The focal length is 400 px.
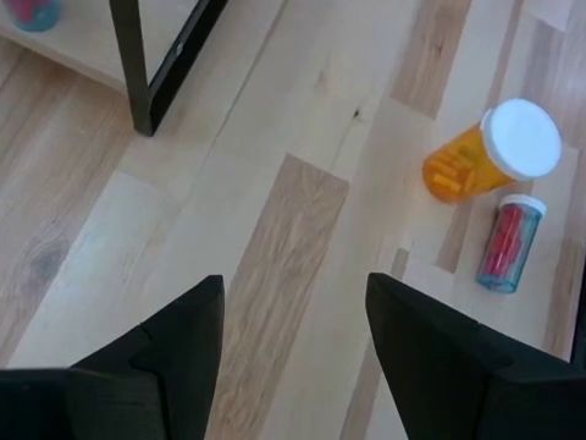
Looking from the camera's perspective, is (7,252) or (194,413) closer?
(194,413)

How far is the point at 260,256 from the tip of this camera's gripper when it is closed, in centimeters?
12.5

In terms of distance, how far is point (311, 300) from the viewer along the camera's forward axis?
0.778 ft

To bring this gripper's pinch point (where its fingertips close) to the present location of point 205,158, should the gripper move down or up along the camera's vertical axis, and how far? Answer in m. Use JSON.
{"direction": "up", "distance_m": 0.057}

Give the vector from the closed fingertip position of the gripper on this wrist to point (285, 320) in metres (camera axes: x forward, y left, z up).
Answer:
(0.120, 0.006, -0.038)

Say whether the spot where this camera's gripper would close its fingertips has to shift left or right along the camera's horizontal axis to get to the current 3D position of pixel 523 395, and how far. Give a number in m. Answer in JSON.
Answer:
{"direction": "right", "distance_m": 0.029}

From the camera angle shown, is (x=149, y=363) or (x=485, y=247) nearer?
(x=149, y=363)

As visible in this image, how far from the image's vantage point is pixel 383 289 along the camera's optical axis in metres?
0.10

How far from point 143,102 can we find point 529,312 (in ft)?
0.92

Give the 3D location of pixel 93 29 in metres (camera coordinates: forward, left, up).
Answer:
(0.186, 0.098, 0.093)

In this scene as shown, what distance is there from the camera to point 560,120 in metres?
0.33

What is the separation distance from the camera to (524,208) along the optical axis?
27.4 centimetres

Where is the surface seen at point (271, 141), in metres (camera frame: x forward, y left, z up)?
(0.252, 0.014, 0.050)

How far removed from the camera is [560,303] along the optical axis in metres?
0.29

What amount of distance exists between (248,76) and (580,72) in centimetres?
28.6

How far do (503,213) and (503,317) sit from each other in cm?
7.0

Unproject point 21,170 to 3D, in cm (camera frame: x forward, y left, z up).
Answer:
(20.2, 14.8, 2.7)

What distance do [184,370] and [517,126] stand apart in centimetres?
22.4

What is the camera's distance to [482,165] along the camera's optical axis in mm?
234

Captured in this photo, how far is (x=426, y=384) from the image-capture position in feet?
0.25

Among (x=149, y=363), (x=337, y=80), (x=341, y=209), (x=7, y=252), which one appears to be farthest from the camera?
(x=337, y=80)

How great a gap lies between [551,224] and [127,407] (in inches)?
13.07

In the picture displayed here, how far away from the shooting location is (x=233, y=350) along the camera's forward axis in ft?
0.71

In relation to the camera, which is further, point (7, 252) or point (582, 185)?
point (582, 185)

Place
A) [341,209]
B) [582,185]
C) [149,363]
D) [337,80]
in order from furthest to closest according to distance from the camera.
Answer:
[582,185] > [337,80] > [341,209] > [149,363]

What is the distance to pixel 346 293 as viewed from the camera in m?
0.24

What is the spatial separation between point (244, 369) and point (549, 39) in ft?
1.19
